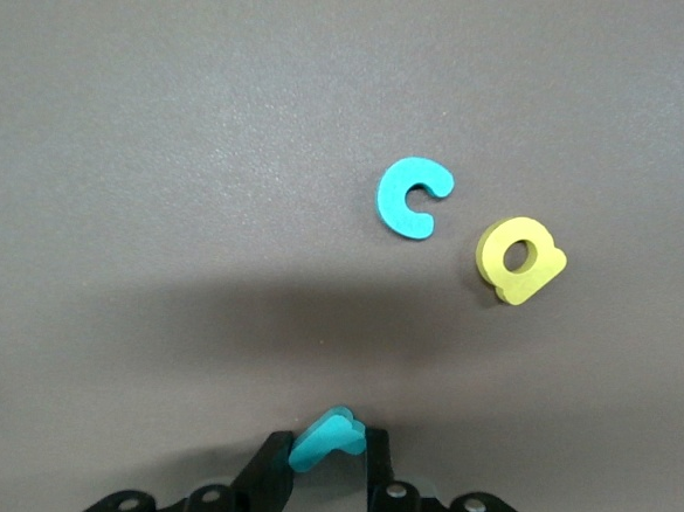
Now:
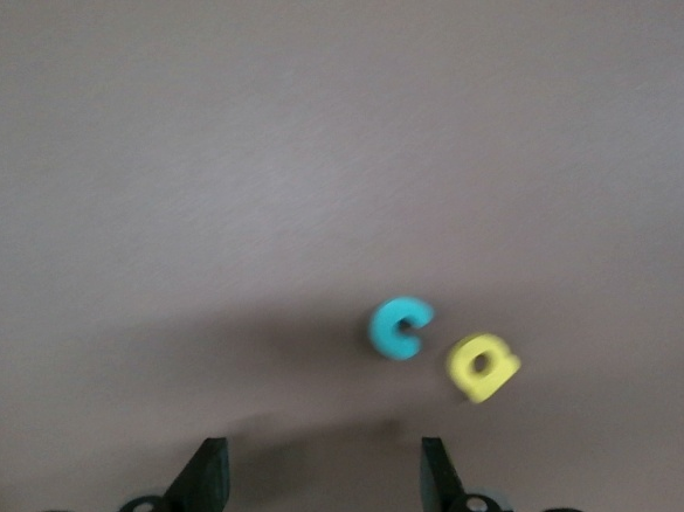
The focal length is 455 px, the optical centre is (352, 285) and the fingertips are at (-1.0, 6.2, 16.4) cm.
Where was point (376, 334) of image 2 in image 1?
[382, 205]
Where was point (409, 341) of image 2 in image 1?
[426, 215]
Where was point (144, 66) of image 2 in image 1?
out of view
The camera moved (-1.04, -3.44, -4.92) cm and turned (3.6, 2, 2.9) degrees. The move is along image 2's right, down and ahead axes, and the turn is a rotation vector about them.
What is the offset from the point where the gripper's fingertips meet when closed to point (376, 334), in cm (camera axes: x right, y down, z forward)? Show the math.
Match in image 1: (382, 205)
Lens distortion: small
With the camera's turn undone = (382, 205) rotated by (-3.6, -2, -2.9) degrees = (363, 233)
Shift in y = 233 - 334 = -101 px
Pixels from centre = 233 - 285 = -52 px
Depth = (focal length · move down - pixels from centre · move ahead) / shift = (455 · (-3.44) - (-52) · (-4.92)) / (-101) = (-1565.2 - 255.84) / (-101) = -1821.04 / (-101) = 18.0 cm
Right of the camera = (x - centre x) · depth / focal length = (376 - 352) · 18.0 / 455 = 0.9 cm
Down from the camera = (y - centre y) · depth / focal length = (334 - 285) · 18.0 / 455 = 1.9 cm
From the fingertips = (right, down, depth) - fingertips = (0.9, 1.9, 18.0) - (-1.0, 6.2, 16.4) = (1.9, -4.3, 1.6) cm
Between the fingers? no
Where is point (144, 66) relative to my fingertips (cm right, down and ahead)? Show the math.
Match in image 1: out of view, so can't triangulate
Depth by eye ≈ 18.1 cm
Right of the camera ≈ -8.4 cm
Down from the camera ≈ -8.9 cm
From the fingertips = (right, down, depth) - fingertips = (-8.4, -8.9, 18.1) - (-1.0, 6.2, 16.4) = (-7.4, -15.1, 1.7) cm
Between the fingers? no
